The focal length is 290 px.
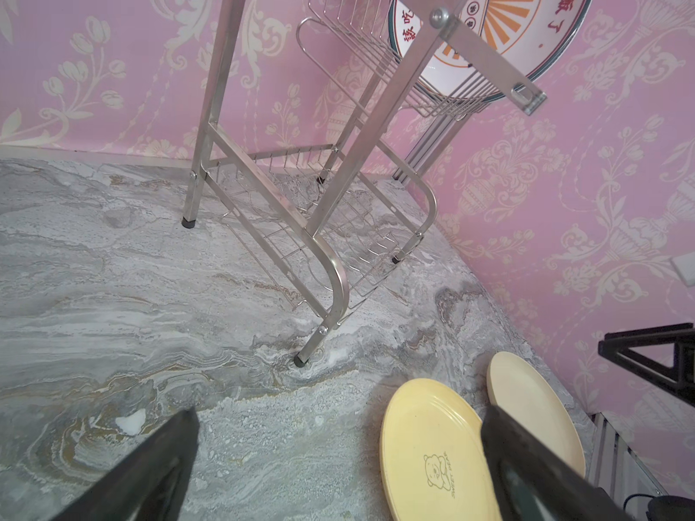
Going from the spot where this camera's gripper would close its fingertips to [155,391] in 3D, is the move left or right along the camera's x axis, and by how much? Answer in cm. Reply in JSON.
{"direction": "left", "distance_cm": 17.3}

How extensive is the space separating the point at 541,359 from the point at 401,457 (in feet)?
1.633

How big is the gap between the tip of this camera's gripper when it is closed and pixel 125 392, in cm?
25.7

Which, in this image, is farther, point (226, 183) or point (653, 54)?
point (653, 54)

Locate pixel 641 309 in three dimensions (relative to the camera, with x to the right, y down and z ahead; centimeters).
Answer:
(59.2, 9.2, 60.7)

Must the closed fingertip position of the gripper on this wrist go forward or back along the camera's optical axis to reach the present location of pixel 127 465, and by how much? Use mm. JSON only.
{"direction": "back", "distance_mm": 28}

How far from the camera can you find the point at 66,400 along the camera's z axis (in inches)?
9.13

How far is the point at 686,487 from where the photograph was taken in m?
0.602

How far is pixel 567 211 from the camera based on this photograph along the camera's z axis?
665 millimetres

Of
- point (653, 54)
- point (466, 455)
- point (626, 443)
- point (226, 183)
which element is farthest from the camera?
point (626, 443)

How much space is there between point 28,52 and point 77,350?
297mm

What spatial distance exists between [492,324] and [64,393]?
0.699 metres

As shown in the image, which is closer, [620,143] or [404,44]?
[404,44]

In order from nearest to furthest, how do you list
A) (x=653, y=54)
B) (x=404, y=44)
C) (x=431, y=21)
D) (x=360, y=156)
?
(x=431, y=21)
(x=360, y=156)
(x=404, y=44)
(x=653, y=54)

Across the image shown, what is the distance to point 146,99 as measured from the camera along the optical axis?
1.265 ft

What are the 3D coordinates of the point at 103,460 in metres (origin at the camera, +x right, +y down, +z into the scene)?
(-0.190, 0.145, 0.224)

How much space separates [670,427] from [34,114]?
45.35 inches

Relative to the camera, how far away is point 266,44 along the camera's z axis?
416 millimetres

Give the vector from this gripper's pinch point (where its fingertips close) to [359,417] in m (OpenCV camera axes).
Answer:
(0.017, 0.129, 0.266)

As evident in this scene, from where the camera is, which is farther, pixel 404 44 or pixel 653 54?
pixel 653 54

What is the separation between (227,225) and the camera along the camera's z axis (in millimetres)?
390

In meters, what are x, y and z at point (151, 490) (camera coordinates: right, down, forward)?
(-0.048, 0.053, 0.072)

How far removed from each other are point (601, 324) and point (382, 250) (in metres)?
0.505

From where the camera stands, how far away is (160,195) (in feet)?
1.299

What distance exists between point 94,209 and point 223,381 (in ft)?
0.802

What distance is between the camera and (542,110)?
2.188 feet

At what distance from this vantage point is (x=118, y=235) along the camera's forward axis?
0.332 meters
